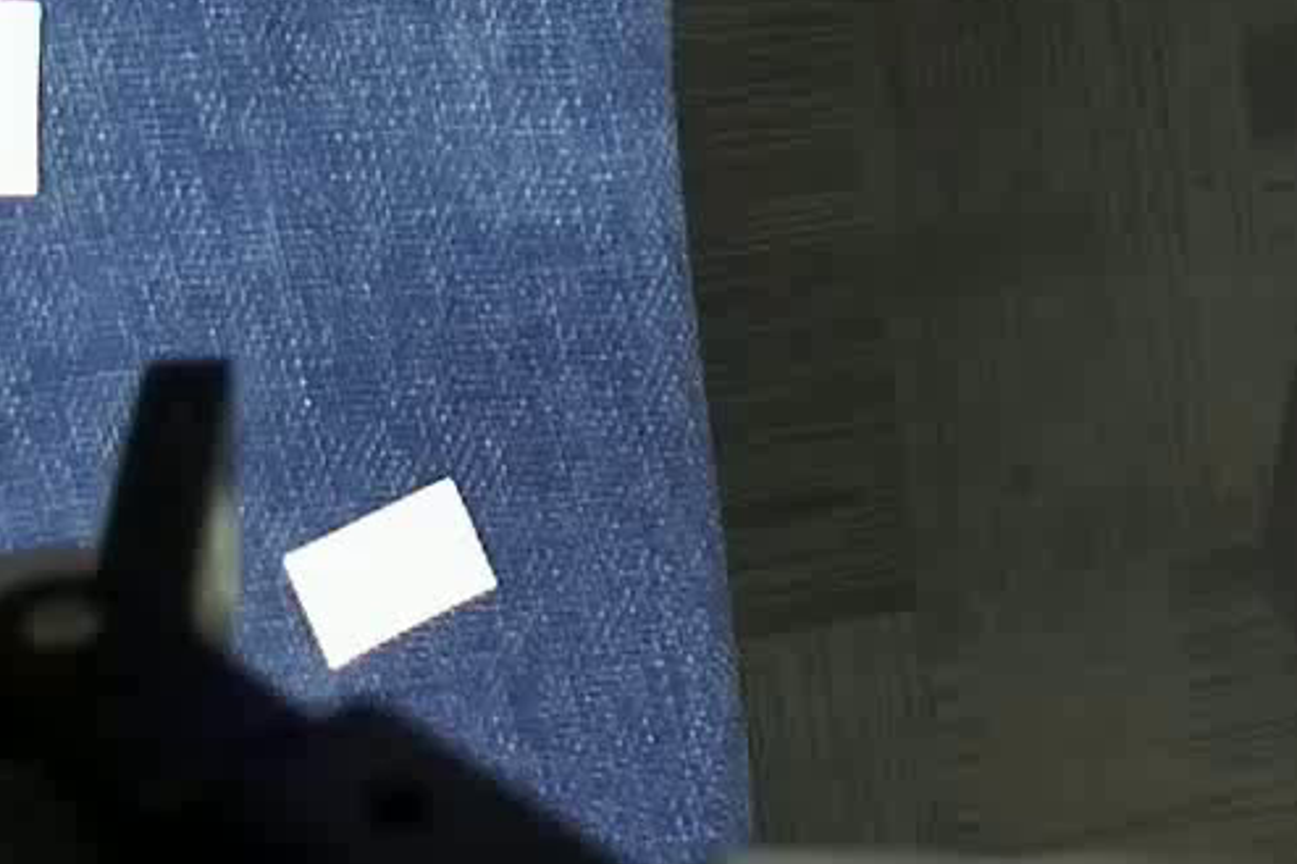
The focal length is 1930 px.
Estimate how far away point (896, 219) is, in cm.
141.6
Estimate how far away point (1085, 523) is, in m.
1.452
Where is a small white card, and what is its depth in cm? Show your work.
Location: (387, 571)
Opposite edges: (304, 615), (477, 531)
Size in the image = sqrt((477 - 304)**2 + (615 - 531)**2) = 192 px
True size ~ 5.9 cm
Distance from the camera = focal length * true size / size in the image = 1930 * 5.9 / 192 = 59.3 cm
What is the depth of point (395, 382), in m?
0.588
